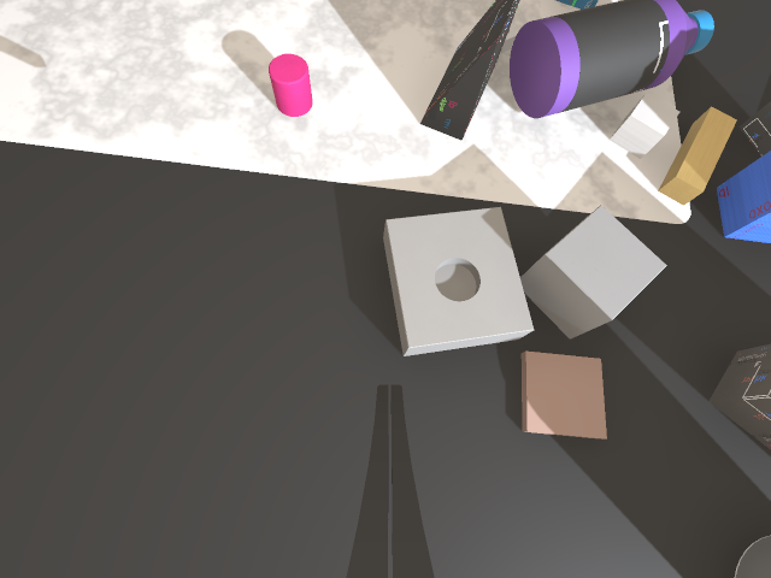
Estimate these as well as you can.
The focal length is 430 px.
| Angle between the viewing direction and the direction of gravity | 19 degrees |
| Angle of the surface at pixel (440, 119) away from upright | 0 degrees |
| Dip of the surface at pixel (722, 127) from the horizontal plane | 0 degrees |
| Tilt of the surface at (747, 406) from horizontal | 90 degrees |
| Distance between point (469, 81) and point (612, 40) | 10.7 cm |
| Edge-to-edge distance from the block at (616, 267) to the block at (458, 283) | 0.8 cm |
